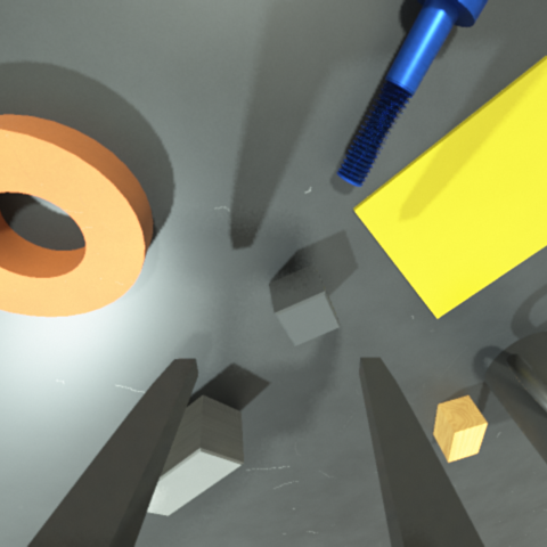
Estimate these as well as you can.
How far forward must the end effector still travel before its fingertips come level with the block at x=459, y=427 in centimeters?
6.9 cm.
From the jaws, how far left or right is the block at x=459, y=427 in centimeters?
Right by 12.3 cm.
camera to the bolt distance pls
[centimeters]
11.3 cm.
